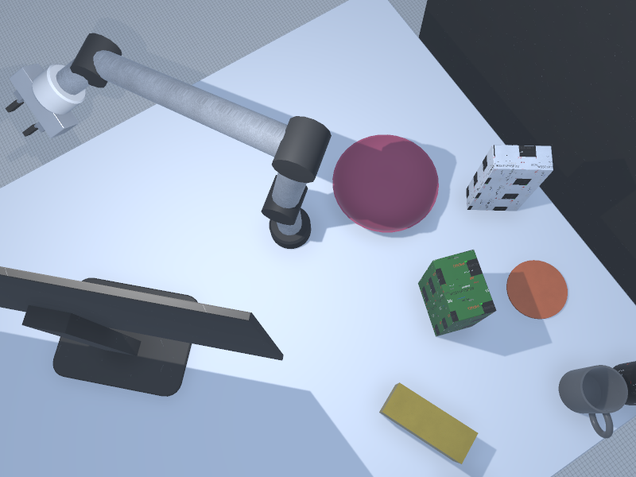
Prompt: Distance between the bowl at [385, 183] and the monitor at [132, 314] please
[millimetres] Return JSON.
Response: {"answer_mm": 571}

Prompt: Estimate the distance from the camera to point [466, 203]. [millimetres] Return JSON.
Response: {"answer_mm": 1024}

Prompt: camera to the coaster at [537, 289] distance pls
[millimetres] Return JSON.
Response: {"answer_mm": 971}

Prompt: need distance the block at [428, 423] to the coaster at [537, 289]
[millimetres] Return JSON.
Response: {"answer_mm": 303}

